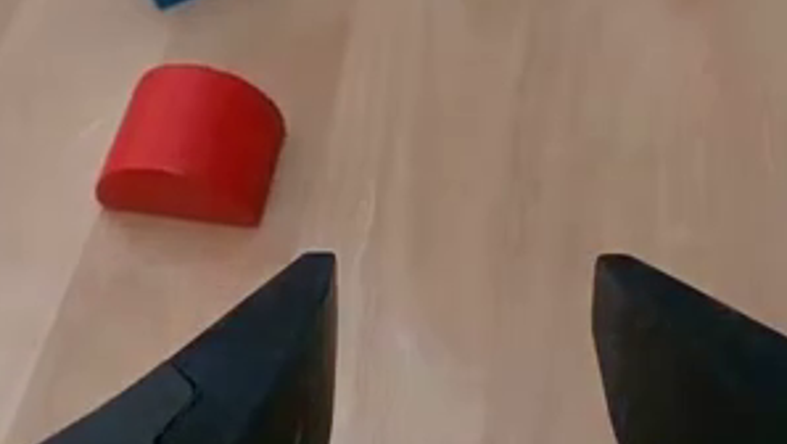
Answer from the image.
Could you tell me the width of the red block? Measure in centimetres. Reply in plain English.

The estimated width of the red block is 3.6 cm.

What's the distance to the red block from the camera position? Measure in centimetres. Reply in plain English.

The estimated depth of the red block from the camera is 18.8 cm.

